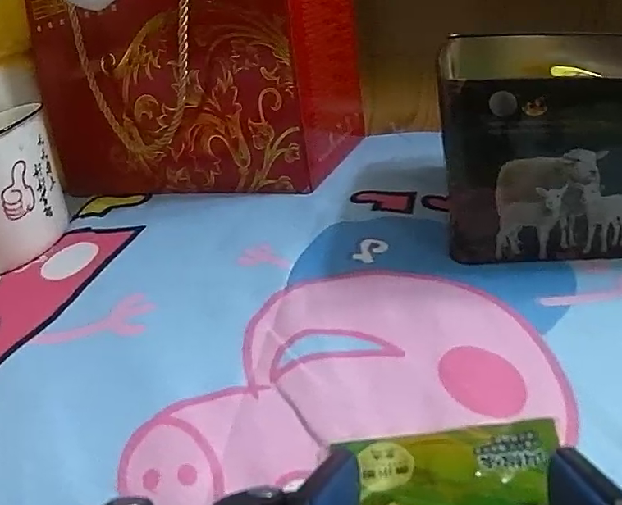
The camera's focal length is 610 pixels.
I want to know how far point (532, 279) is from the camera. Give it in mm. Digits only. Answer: 248
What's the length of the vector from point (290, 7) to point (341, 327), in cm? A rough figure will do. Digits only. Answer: 18
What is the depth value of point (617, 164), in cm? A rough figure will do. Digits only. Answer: 23
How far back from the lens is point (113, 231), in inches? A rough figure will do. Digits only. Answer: 15
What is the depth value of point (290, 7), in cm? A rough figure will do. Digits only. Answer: 32
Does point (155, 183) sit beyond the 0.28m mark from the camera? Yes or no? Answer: Yes
